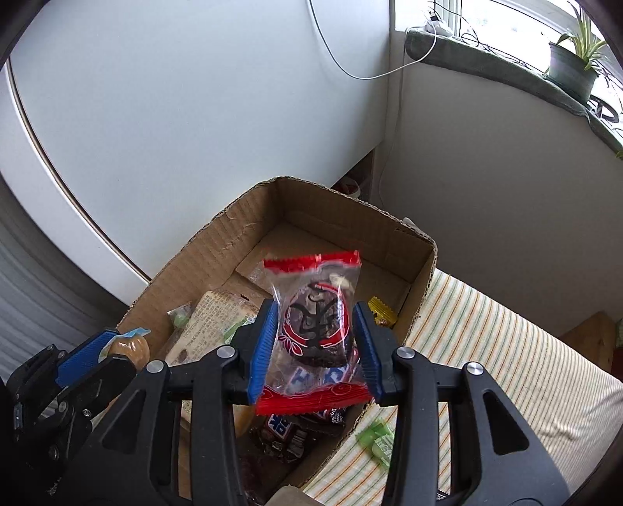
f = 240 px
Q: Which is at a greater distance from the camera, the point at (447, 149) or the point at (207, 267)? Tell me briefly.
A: Probably the point at (447, 149).
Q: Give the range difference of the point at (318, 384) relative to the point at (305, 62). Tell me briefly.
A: Roughly -169 mm.
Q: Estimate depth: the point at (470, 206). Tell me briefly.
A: 536 mm from the camera.
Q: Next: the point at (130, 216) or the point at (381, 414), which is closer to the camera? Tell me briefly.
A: It looks like the point at (381, 414) is nearer.
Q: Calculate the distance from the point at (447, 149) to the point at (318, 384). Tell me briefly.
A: It's about 593 mm.
